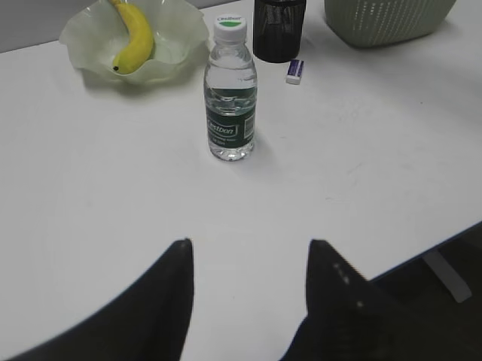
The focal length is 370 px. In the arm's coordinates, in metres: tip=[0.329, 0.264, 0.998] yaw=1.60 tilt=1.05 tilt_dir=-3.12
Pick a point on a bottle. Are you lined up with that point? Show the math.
Bottle: at (230, 104)
Where the gripper would land if lowered vertically: below the picture
Offset right in the picture ≈ -0.012 m
Offset up in the picture ≈ 0.242 m
Picture right, in the arm's axes = (cos(yaw), sin(yaw)) = (cos(1.60), sin(1.60)) = (-0.029, 1.000)
Picture up, in the arm's axes = (-sin(yaw), cos(yaw)) = (-1.000, -0.029)
Move = offset right × picture right + offset up × picture up = -0.012 × (-0.029, 1.000) + 0.242 × (-1.000, -0.029) = (-0.242, -0.019) m
Goal = tip + move = (0.329, 0.264) + (-0.242, -0.019) = (0.087, 0.245) m
Distance to move = √((-0.242)² + (-0.019)²) = 0.243 m
Lined up (within 0.02 m)? 0.243 ≥ 0.02, so no
